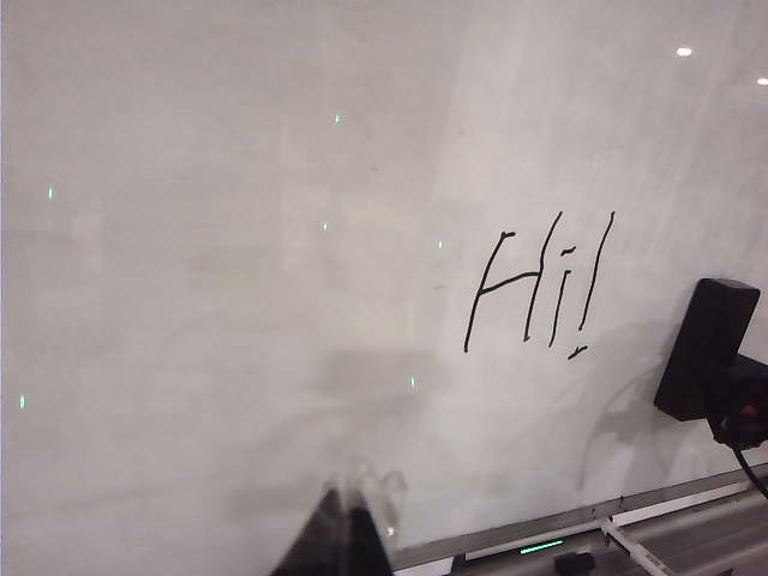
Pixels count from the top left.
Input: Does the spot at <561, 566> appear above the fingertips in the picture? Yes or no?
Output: no
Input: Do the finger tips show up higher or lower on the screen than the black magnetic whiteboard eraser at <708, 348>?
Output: lower
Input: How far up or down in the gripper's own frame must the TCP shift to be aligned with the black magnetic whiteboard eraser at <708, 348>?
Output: 0.072 m down
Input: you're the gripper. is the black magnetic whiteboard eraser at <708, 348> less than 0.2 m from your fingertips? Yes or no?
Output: no
